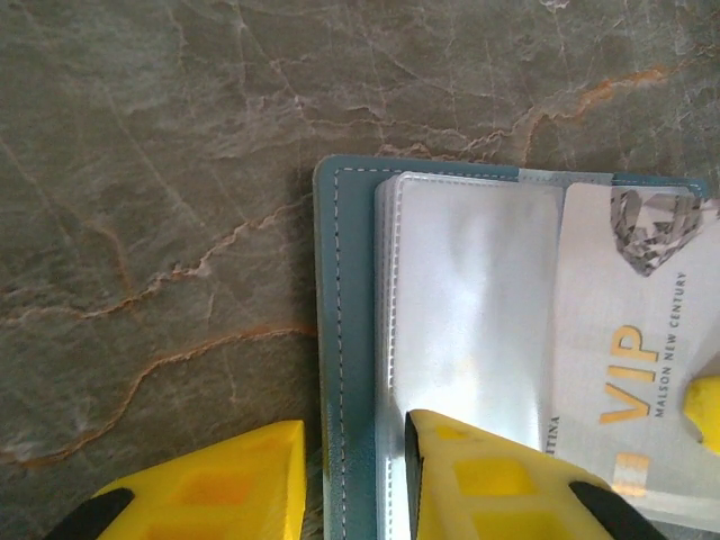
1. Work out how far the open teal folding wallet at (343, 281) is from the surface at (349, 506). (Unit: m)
About 0.05 m
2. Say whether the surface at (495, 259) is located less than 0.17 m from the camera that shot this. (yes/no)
Yes
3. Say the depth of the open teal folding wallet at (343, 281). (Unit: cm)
About 9 cm
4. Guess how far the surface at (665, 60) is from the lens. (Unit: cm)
About 16 cm
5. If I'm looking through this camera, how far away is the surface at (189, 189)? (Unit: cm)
About 8 cm
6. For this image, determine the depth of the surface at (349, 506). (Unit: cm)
About 9 cm
